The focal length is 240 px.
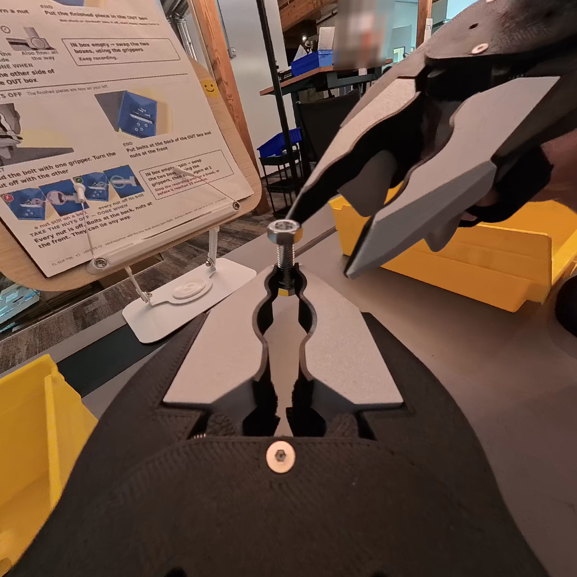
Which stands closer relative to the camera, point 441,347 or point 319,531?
point 319,531

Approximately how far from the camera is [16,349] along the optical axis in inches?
70.95

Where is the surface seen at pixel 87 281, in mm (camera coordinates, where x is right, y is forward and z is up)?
(-236, 284, 9)

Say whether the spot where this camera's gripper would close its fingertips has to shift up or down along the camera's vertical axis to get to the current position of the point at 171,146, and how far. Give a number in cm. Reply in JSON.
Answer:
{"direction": "up", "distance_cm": 18.1}

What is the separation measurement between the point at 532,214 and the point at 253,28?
606.3cm

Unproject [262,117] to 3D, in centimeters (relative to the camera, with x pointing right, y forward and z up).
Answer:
(-51.6, 486.3, 343.2)

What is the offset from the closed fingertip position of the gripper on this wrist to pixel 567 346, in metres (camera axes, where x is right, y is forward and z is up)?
(0.268, 0.080, -0.070)

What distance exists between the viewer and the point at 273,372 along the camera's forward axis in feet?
0.908

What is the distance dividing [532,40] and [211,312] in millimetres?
168

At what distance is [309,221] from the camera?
0.653 metres

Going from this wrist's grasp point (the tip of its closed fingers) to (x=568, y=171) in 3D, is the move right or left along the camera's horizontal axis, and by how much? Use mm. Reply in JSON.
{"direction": "right", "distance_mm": 149}

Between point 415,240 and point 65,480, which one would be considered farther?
point 65,480

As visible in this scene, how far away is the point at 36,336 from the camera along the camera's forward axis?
6.233 feet

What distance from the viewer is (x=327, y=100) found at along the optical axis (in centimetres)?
95.0

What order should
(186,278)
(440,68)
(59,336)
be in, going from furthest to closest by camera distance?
1. (59,336)
2. (186,278)
3. (440,68)

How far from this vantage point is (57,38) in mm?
270

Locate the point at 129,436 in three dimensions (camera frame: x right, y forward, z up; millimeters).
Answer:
(-38, 58, -35)

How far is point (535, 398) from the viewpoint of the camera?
202mm

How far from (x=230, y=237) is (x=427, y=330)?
2699 mm

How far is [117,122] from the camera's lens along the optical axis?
29.8 cm

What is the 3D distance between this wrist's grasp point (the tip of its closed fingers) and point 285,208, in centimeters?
284.8

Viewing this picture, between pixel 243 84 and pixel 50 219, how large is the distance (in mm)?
5601

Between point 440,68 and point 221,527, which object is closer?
point 221,527

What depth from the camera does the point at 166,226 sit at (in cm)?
32.3

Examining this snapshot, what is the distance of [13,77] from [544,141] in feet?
1.447

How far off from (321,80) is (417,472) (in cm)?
269.6

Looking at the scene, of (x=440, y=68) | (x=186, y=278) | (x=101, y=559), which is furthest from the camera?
(x=186, y=278)
